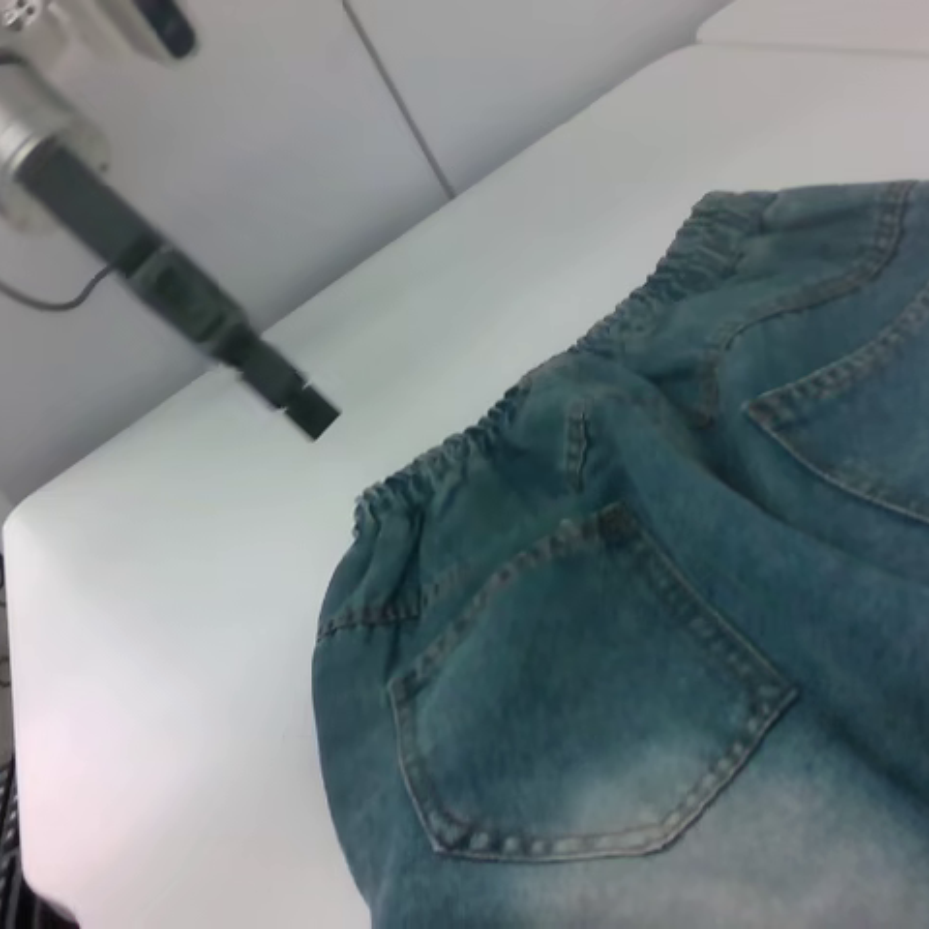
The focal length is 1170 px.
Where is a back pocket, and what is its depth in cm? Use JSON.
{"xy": [577, 717], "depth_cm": 38.8}
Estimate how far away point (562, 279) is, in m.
0.657
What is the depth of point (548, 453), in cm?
49.8
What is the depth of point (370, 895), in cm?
36.9
